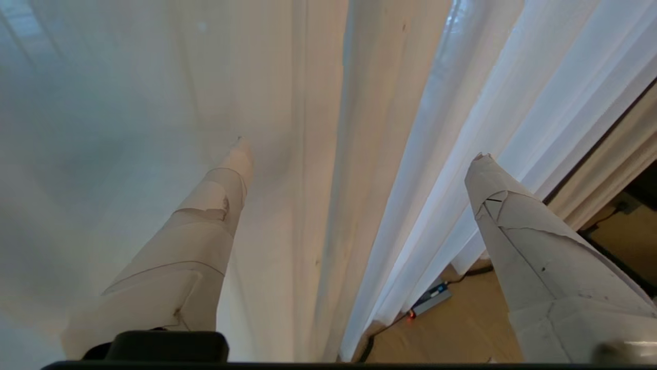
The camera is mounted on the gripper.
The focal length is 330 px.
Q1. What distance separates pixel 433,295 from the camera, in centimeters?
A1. 145.2 centimeters

